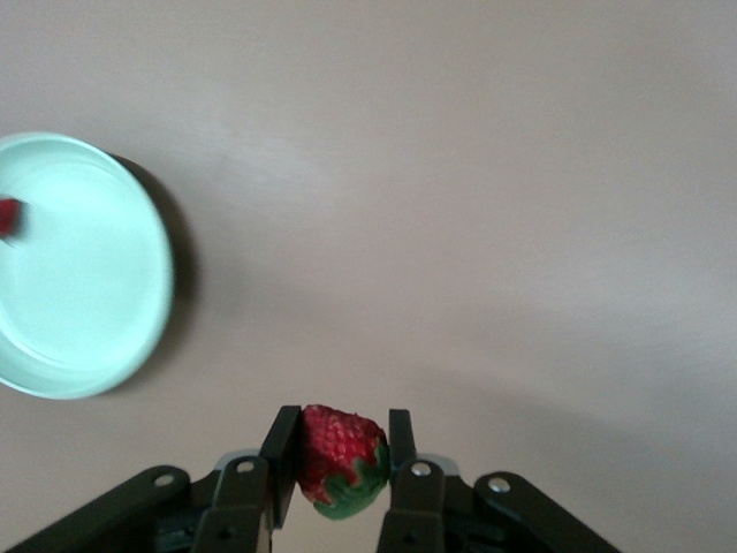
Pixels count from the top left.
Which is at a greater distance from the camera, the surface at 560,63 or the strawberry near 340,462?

The surface at 560,63 lies farther out.

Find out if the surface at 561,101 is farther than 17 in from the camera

no

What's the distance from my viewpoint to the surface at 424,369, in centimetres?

I'd estimate 32.4 cm.

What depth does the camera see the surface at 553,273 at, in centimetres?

Somewhere near 30.6 cm.

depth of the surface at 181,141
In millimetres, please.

Its depth is about 336 mm.

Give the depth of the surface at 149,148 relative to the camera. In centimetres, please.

Close to 34.0 cm.

